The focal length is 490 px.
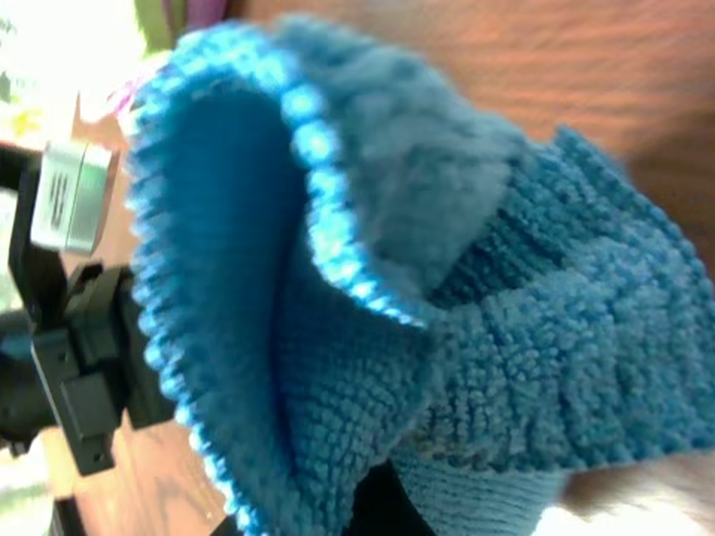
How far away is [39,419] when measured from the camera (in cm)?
19.2

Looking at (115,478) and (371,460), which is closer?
(371,460)

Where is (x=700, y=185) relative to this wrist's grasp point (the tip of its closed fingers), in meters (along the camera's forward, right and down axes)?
(0.035, 0.095, -0.056)

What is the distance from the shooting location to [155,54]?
0.309 m

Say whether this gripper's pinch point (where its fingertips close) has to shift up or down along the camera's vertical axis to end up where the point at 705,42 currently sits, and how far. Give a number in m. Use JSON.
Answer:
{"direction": "up", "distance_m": 0.093}

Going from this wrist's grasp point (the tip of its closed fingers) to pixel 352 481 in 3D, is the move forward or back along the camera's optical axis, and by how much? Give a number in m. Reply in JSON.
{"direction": "back", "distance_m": 0.026}

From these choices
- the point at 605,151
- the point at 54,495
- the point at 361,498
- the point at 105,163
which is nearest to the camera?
the point at 361,498

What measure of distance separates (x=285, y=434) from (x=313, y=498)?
0.014 m

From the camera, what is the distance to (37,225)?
0.559ft

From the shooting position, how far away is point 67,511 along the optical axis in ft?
1.750

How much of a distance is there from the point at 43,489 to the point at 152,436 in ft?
3.411

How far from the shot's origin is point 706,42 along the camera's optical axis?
13.2 cm

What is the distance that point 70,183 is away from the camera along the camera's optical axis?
0.565 ft

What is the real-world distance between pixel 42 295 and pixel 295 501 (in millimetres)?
168

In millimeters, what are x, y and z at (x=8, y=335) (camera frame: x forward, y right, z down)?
(186, -143, 28)

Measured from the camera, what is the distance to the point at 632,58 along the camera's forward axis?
14.4 cm

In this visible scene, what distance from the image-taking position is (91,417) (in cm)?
17.7

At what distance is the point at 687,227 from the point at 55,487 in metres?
0.761

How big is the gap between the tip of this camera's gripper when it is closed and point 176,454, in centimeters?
30.3

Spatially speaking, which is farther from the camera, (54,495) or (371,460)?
(54,495)

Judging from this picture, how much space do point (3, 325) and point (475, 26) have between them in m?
0.224

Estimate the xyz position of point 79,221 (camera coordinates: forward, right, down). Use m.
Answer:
(0.176, -0.106, -0.018)

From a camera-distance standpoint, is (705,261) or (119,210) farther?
(119,210)

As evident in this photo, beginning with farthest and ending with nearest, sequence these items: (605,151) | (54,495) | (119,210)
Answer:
(54,495) > (119,210) > (605,151)

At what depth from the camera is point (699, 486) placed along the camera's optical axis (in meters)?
0.124

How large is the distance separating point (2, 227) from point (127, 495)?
0.786m

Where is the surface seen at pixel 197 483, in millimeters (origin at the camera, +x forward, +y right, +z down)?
(321, -109, 146)
